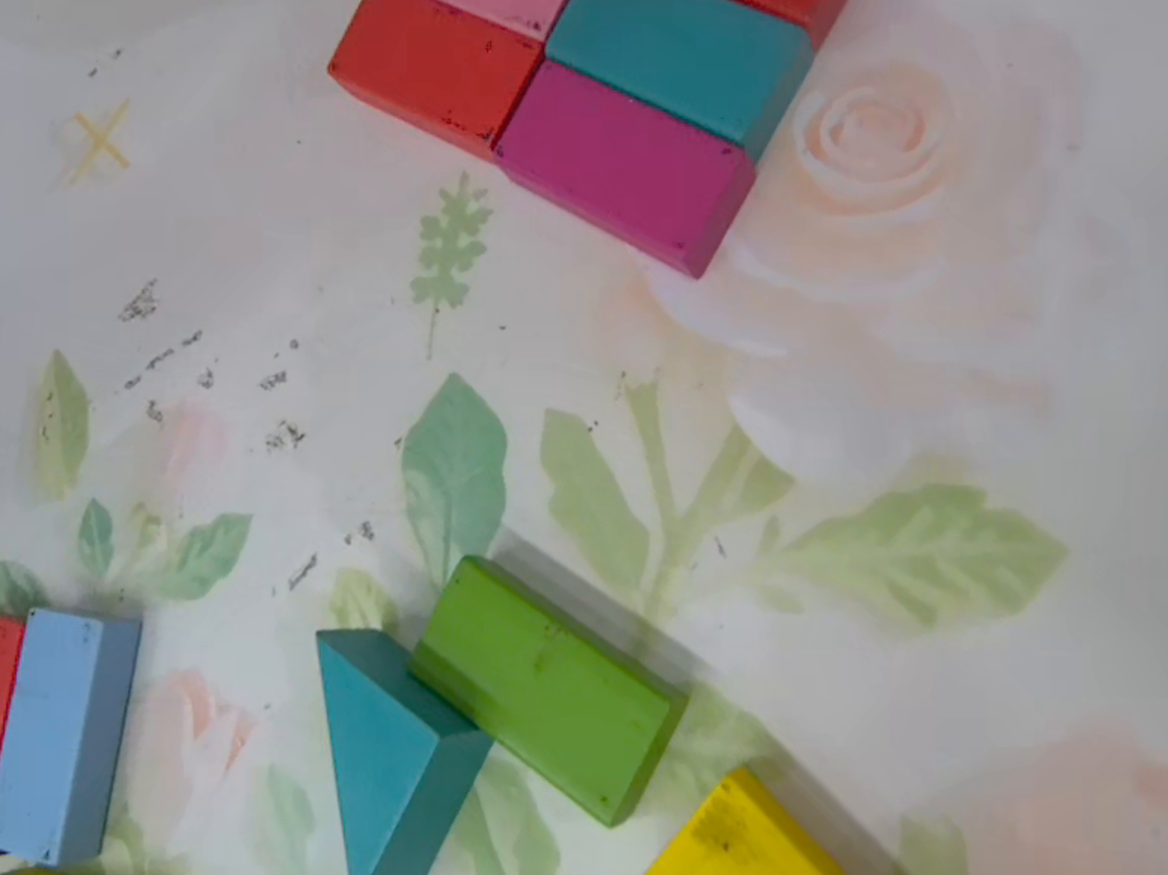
Query: The green block at (514, 666) less wide than 10 millimeters? True or false?
Result: false
Query: In this picture, how far from the camera is the teal triangle at (404, 741)? Measure in millimetres. Leave out the unit.
Result: 221
Query: What's the distance from my viewpoint to the green block at (514, 666)? Measure in millimetres. Leave out the unit.
Result: 231
Query: How big is the green block at (514, 666) along its longest side? Measure in millimetres. Leave out the unit.
Result: 61
